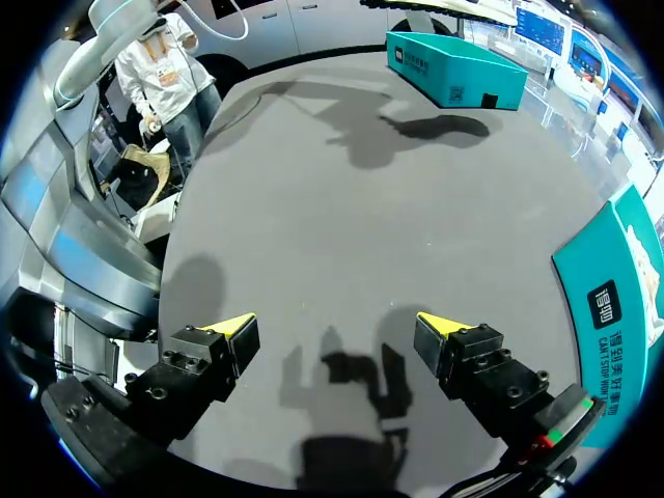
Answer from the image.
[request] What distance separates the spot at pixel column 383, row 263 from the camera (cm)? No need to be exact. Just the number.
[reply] 25
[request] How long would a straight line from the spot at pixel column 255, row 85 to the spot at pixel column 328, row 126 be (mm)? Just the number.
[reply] 533
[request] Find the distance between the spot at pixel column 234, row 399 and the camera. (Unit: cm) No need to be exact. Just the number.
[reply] 19
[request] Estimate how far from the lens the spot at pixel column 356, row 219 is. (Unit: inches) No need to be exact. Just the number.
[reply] 11
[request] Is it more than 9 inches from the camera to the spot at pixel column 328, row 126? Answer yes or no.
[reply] yes
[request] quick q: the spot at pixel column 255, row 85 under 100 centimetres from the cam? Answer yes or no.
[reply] yes
